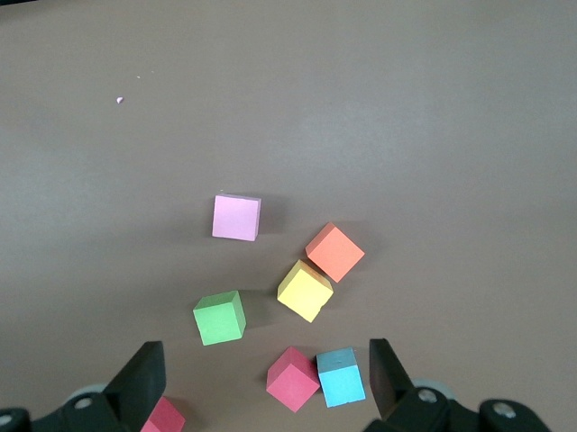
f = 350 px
### Please determine how far apart the point at x=141, y=307 and the point at x=195, y=372 are.
[A] 14.4 centimeters [B] 8.0 centimeters
A

### Please determine how far apart the point at x=492, y=157 and the point at x=335, y=229 are.
[A] 16.3 centimeters [B] 28.3 centimeters
B

### Please determine how far apart the point at x=76, y=378 and the point at x=439, y=204 are.
[A] 112.8 centimeters [B] 67.2 centimeters
B

### the depth at the point at x=195, y=372?
[A] 40.6 centimeters [B] 59.0 centimeters
B

### What's the z-distance of the point at x=335, y=229 from the camera?
[A] 24.0 centimeters [B] 11.5 centimeters [C] 50.3 centimeters
C

### At what distance from the camera does the point at x=76, y=378 appear?
[A] 58.8 centimeters [B] 126.8 centimeters [C] 27.2 centimeters
A

